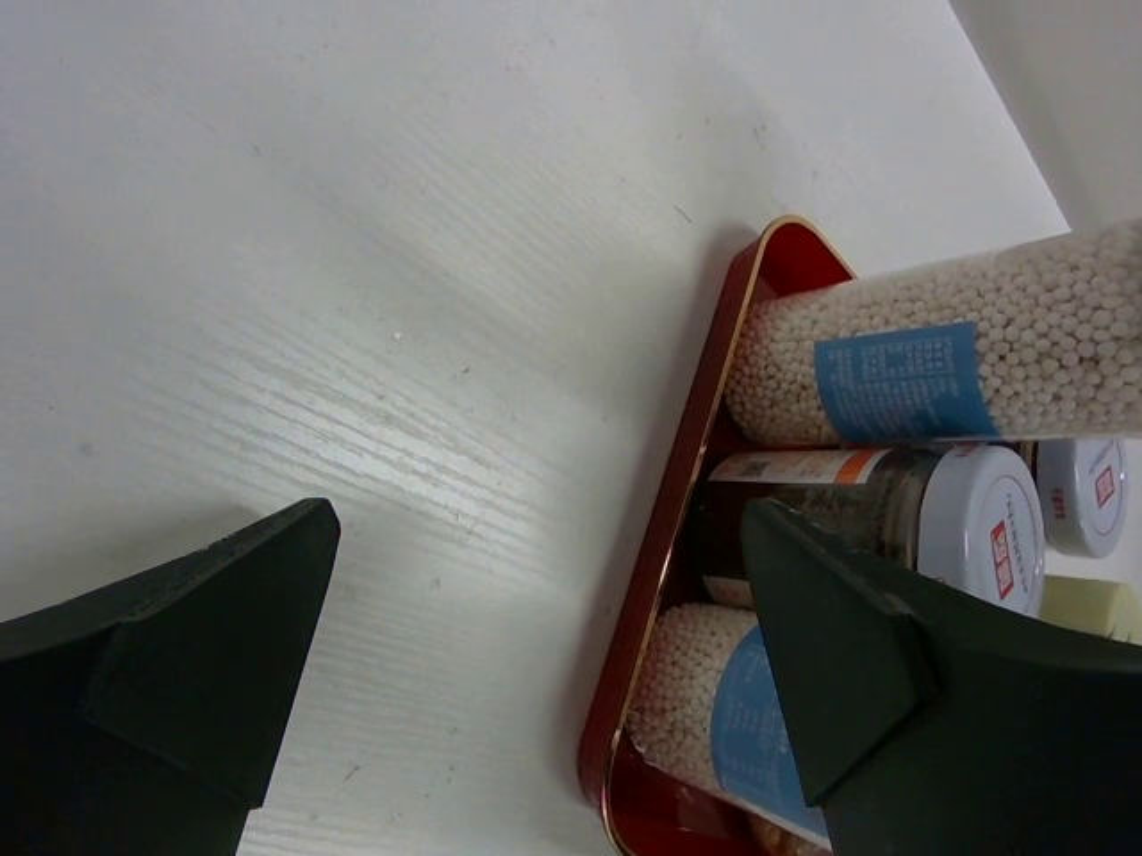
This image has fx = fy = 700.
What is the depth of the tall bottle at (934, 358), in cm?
21.6
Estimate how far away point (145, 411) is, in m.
0.151
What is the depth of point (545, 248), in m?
0.222
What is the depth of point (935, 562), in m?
0.183
